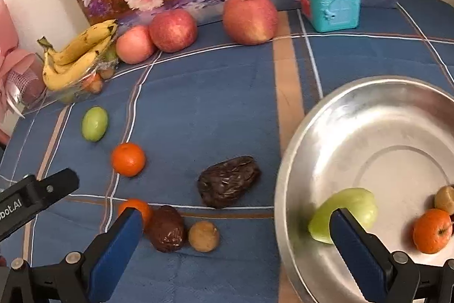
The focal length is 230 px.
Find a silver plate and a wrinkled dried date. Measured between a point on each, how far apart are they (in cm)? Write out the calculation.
Silver plate: pixel (394, 137), depth ≈ 17.6 cm
Wrinkled dried date: pixel (224, 182), depth ≈ 17.6 cm
Gap across the image ≈ 16.4 cm
Depth gap = 17.6 - 17.6 = 0.0 cm
Straight-line distance = √(gap across the image² + depth gap²) = √(16.4² + 0.0²) = 16.4 cm
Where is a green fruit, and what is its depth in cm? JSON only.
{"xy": [95, 120], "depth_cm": 27.1}
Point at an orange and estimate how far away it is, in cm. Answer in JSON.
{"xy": [128, 159], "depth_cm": 21.9}
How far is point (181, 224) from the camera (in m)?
0.179
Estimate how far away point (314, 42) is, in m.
0.256
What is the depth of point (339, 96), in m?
0.179
